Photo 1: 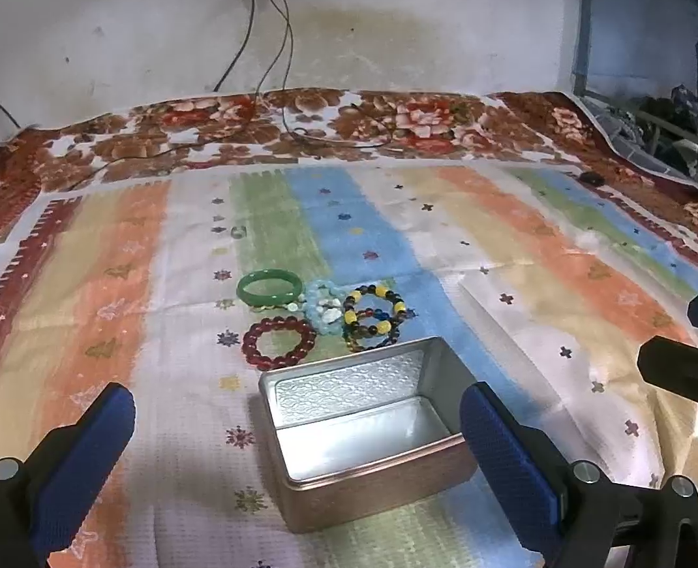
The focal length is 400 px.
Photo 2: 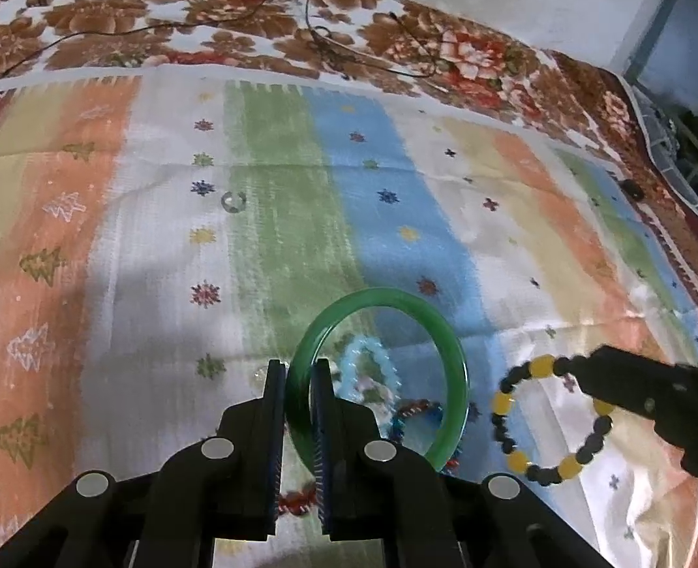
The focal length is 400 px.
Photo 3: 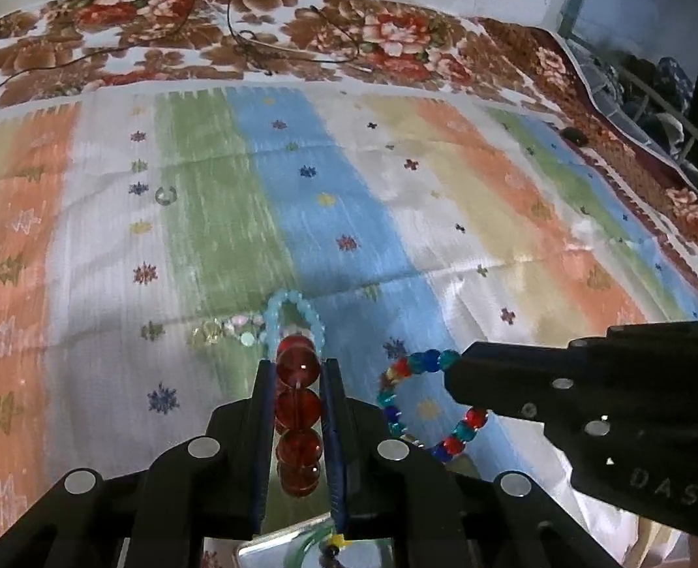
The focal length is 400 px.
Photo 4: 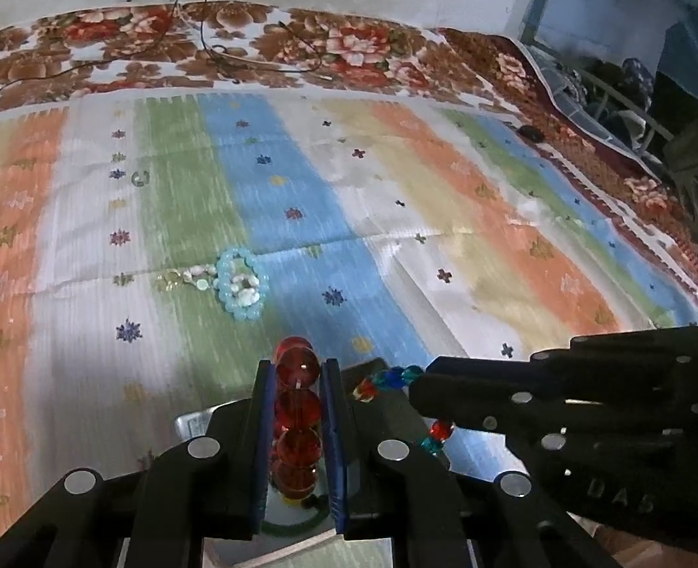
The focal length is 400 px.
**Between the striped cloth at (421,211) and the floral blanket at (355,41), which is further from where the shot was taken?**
floral blanket

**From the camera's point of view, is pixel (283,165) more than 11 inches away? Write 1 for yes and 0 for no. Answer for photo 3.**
1

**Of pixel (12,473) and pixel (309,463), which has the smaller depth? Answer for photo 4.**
pixel (309,463)

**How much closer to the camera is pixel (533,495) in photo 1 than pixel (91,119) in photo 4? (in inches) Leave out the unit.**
16.2

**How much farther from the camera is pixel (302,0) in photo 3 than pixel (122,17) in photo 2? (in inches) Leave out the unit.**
10.1

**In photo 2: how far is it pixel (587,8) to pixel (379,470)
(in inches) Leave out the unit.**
55.3

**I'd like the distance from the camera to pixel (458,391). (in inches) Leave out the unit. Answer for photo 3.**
5.7

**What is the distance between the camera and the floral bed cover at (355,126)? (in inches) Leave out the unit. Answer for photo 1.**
40.0

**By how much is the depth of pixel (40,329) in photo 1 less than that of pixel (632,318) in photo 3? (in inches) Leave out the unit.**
3.4

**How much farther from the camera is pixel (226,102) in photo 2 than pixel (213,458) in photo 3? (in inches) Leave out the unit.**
14.7

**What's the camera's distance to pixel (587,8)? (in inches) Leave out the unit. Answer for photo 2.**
33.9

